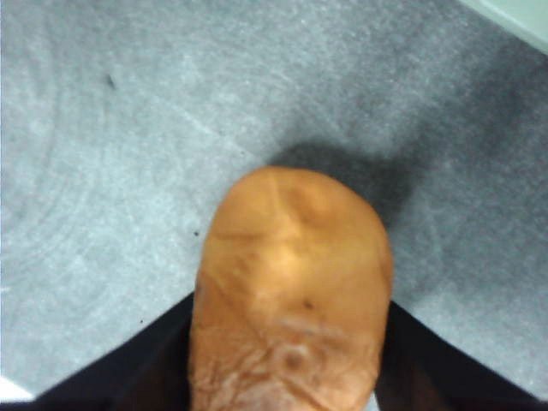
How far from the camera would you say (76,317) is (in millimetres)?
152

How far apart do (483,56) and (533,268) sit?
0.064m

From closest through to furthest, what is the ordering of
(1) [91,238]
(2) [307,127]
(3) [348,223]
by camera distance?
(3) [348,223] < (2) [307,127] < (1) [91,238]

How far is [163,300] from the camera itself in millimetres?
143

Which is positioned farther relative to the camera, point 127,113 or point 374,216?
point 127,113

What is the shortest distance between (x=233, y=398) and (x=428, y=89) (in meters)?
0.093

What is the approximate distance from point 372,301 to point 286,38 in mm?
76

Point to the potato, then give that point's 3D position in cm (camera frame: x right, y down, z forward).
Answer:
[291, 257], at (0.2, 1.1, 8.3)

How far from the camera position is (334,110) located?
0.114m

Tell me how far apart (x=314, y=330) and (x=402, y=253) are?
54 mm

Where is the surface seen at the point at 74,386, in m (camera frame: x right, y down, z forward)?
(-0.038, 0.033, 0.071)

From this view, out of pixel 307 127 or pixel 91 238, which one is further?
pixel 91 238

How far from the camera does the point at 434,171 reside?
0.375ft

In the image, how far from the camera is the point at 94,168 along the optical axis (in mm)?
133

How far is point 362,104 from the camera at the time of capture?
11.3 cm

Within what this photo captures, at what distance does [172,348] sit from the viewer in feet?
0.292

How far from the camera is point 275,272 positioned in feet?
0.270

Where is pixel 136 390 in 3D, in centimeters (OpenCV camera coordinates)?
(-2.7, 3.5, 7.4)
